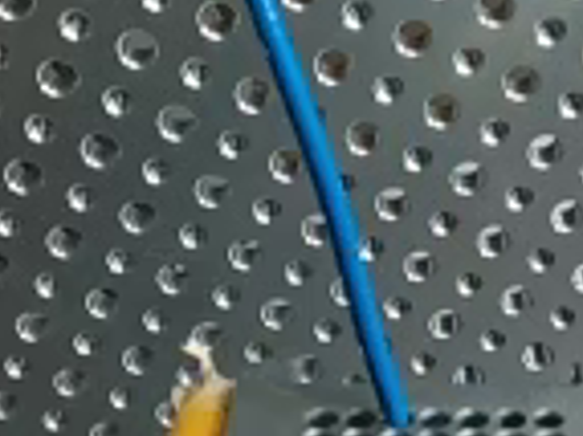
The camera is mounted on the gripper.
### Need the closer of the surface at (336, 50) and the surface at (83, 364) to the camera. Reply in plain English.
The surface at (336, 50) sits closer.

### The surface at (332, 87) is less than 700 millimetres from camera, true? True or false?
True.

### Estimate the distance from the camera to the surface at (108, 364). (in millimetres) Reply in plain English.
Around 335 millimetres.

### Checking: how far is the surface at (556, 250) from my camera right now? (in millimetres) Reply in plain English.
Somewhere near 312 millimetres.

### what is distance between the surface at (209, 283) and the surface at (108, 364)
(in millimetres) Reply in plain English.
~39 millimetres

### please estimate depth for the surface at (426, 165)
(in millimetres) Reply in plain English.
Maybe 301 millimetres.

